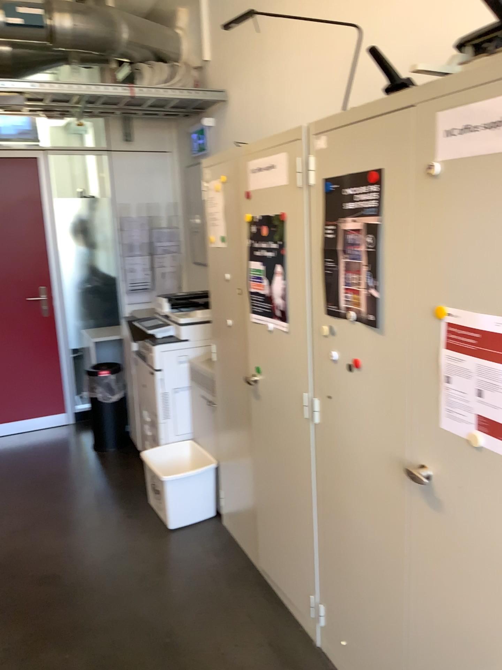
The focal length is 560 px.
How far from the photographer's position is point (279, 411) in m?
2.21

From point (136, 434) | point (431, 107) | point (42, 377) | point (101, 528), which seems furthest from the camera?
point (42, 377)

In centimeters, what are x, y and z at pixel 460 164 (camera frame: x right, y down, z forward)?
(46, -35, 121)

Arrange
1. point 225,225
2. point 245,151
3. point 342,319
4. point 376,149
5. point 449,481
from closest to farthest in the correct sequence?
point 449,481 < point 376,149 < point 342,319 < point 245,151 < point 225,225

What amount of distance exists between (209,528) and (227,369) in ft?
2.97

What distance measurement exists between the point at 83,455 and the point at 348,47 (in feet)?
10.0

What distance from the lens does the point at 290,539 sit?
7.44 ft

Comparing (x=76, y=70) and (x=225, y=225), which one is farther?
(x=76, y=70)

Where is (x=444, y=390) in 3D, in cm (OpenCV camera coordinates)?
(47, 15, 134)

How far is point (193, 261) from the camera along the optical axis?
4598 millimetres

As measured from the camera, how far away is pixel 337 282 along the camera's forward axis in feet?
5.74

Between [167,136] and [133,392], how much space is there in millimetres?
2118

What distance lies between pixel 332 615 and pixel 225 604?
0.53m

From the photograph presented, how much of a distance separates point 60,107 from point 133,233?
127cm

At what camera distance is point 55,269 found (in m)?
4.37

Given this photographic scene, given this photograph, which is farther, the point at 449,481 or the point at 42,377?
the point at 42,377

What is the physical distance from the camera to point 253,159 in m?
2.17

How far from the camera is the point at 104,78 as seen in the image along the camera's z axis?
140 inches

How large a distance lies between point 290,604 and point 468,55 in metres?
2.08

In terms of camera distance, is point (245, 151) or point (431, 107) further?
point (245, 151)

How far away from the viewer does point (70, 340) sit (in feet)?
14.9

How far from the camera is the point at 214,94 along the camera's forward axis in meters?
3.53

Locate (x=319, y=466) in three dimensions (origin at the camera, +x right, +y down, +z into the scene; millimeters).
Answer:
(246, 492, 1988)
